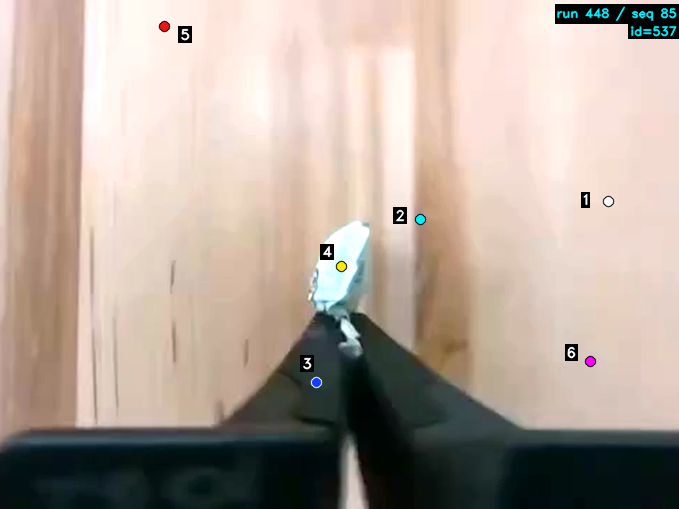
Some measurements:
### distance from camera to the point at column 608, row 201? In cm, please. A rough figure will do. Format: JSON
{"estimate_cm": 13}

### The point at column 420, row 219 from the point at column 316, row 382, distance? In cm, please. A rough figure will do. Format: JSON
{"estimate_cm": 6}

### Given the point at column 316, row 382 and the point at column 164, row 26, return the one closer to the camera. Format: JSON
{"estimate": "point at column 316, row 382"}

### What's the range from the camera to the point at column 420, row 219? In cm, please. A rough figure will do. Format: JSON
{"estimate_cm": 12}

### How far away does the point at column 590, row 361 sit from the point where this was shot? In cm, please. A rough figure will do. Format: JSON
{"estimate_cm": 13}

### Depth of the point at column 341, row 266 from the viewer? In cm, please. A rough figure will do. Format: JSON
{"estimate_cm": 10}

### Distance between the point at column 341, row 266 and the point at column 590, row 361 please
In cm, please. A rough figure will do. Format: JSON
{"estimate_cm": 8}

